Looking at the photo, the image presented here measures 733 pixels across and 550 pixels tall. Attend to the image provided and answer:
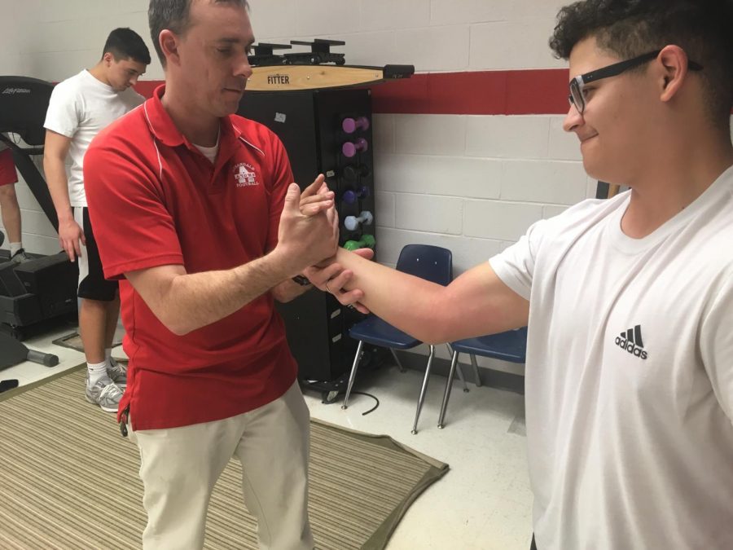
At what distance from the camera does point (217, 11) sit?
1.32 meters

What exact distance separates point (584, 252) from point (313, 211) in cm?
64

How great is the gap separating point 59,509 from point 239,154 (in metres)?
1.77

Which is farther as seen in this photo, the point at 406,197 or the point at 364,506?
the point at 406,197

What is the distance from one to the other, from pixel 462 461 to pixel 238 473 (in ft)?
3.28

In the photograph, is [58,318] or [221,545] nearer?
[221,545]

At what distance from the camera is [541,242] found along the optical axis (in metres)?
1.08

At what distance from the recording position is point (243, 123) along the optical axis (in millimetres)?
1600

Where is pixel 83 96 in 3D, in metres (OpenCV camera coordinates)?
(-1.49, -0.94, 3.00)

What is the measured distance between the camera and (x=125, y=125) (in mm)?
1337

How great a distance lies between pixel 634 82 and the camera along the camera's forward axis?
2.77ft

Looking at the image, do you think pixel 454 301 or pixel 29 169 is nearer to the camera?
pixel 454 301

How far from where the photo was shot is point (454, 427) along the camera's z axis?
2.81 m

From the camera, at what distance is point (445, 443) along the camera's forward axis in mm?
2680

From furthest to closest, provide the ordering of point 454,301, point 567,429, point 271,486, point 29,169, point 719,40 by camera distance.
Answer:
1. point 29,169
2. point 271,486
3. point 454,301
4. point 567,429
5. point 719,40

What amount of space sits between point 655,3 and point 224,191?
39.3 inches

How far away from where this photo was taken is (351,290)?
1518mm

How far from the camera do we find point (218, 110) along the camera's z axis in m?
1.40

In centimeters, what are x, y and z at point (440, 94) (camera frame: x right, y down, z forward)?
(38, -93, 290)

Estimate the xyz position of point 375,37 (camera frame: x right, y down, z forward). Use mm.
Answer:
(49, -1251, 2994)

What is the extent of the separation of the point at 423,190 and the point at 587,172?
2158 millimetres

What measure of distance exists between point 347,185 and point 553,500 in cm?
216

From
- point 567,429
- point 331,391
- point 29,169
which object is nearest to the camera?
point 567,429
